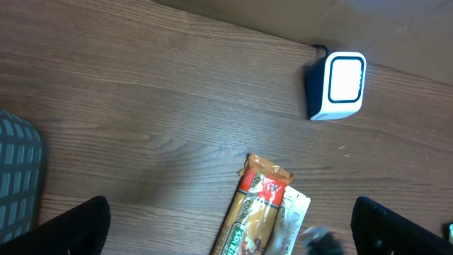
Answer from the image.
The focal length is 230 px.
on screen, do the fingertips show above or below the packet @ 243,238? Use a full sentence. In the frame, the fingertips are above the packet @ 243,238.
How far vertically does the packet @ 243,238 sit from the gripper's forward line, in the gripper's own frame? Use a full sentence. From the hand camera's perspective, the packet @ 243,238 is offset from the gripper centerline by 27.3 cm down.
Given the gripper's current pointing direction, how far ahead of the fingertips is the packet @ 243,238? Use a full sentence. Looking down the gripper's axis, the fingertips are behind the packet @ 243,238 by 20.2 cm.
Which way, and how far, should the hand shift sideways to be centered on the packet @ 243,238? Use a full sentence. Laterally, the packet @ 243,238 lies away from the gripper tips by 2.7 cm to the right.
